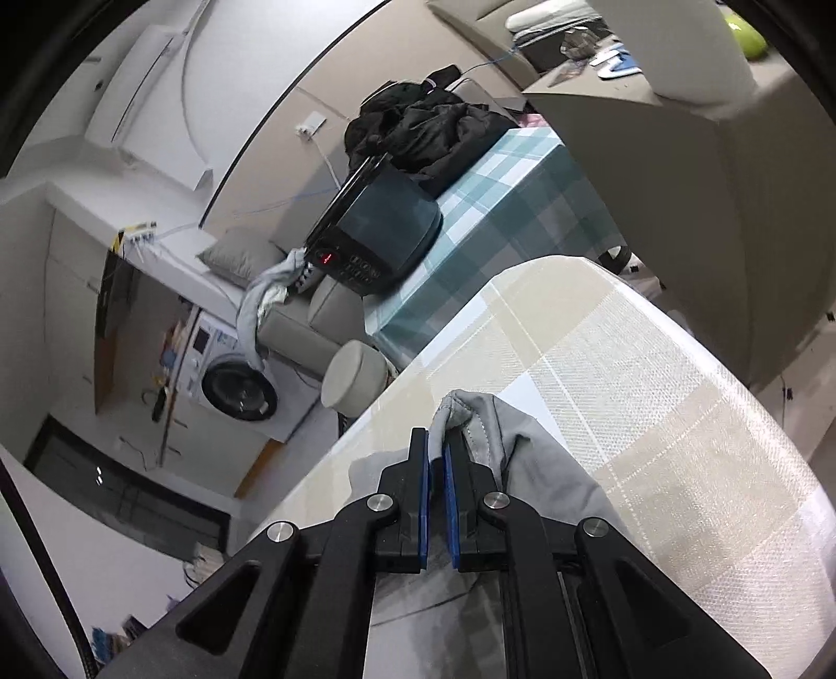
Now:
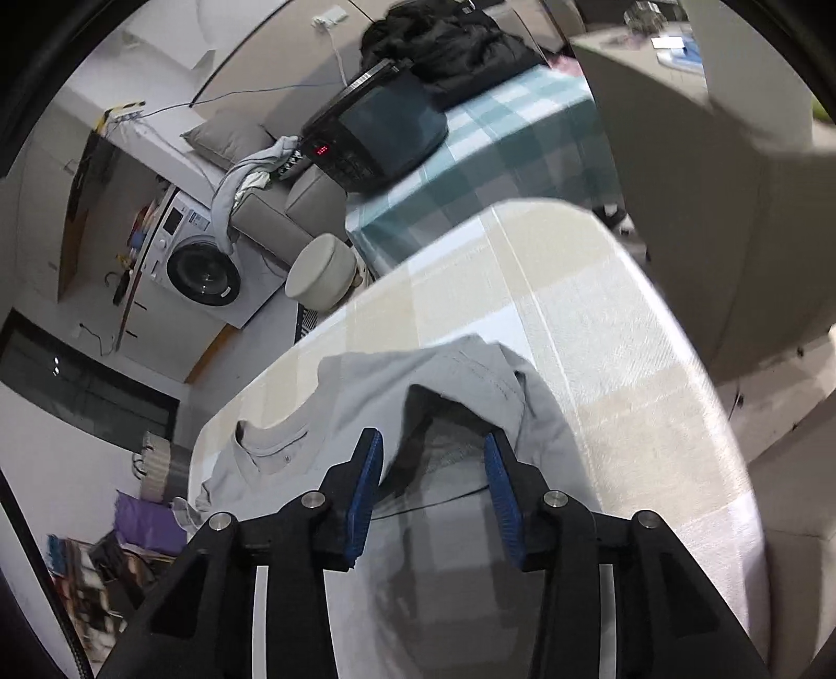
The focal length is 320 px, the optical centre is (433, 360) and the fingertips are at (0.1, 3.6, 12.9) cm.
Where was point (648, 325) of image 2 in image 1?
[665, 351]
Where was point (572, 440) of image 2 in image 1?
[606, 498]
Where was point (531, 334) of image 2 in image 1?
[549, 397]
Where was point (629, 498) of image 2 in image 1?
[686, 542]
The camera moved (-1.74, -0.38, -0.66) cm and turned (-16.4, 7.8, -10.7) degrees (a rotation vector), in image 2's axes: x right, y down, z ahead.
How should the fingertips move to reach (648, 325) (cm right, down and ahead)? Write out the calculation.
Same point in image 1: (665, 351)
Lens distortion: large, but it has little effect on this depth
Without the rotation = (665, 351) rotated by (16.4, -7.8, 10.7) degrees = (616, 299)
Shift in x = 616 − 648 = -32 px
Pixels from centre = 616 − 433 = 183 px
Depth = (focal length × move right − pixels from centre × move ahead) ÷ shift = (320 × (-1.74) − 183 × (-0.66)) ÷ (-32) = (-556.8 − (-120.78)) ÷ (-32) = -436.02 ÷ (-32) = 13.6 cm
Right of the camera ≈ 11.0 cm
Down from the camera ≈ -1.8 cm
Offset = (right, down, depth) − fingertips = (11.0, -1.8, 13.6) − (0.1, 3.6, 12.9) = (10.9, -5.4, 0.7) cm
Between the fingers? no
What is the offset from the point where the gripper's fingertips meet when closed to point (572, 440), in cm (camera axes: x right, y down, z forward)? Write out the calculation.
Same point in image 1: (606, 498)
Lens distortion: too large to triangulate
Depth by eye ≈ 13.8 cm
Right of the camera ≈ 6.6 cm
Down from the camera ≈ 3.8 cm
Offset = (right, down, depth) − fingertips = (6.6, 3.8, 13.8) − (0.1, 3.6, 12.9) = (6.5, 0.2, 0.9) cm
Between the fingers? no
